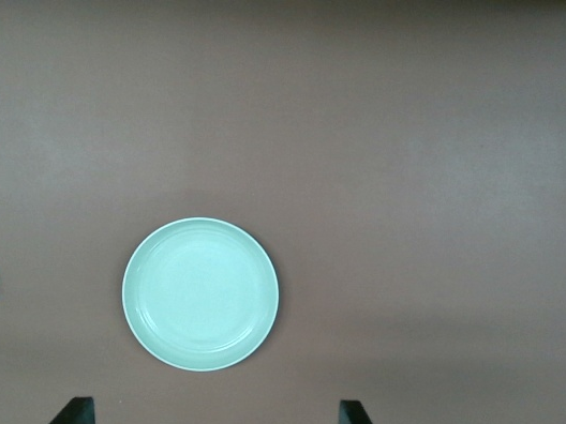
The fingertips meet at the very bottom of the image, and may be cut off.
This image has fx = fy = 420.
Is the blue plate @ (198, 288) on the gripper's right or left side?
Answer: left
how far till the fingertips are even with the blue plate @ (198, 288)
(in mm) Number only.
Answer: 385
